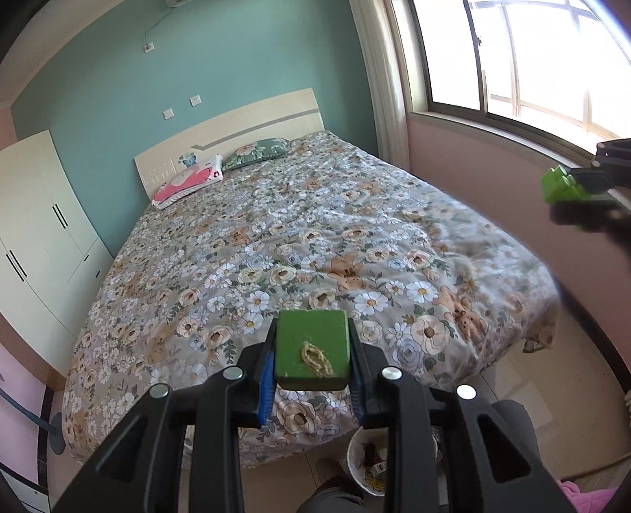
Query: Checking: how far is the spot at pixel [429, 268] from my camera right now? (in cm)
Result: Approx. 62.9 centimetres
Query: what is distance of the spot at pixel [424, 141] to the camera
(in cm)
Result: Approx. 172.1 centimetres
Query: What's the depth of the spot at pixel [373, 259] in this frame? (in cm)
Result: Approx. 70.2 centimetres
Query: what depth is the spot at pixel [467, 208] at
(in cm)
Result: Approx. 78.6 centimetres
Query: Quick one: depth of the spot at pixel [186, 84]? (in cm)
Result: Approx. 159.4 centimetres
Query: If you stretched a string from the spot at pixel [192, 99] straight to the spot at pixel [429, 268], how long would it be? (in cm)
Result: Approx. 226.9 centimetres
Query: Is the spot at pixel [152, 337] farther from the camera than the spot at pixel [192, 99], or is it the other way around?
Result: The spot at pixel [192, 99]
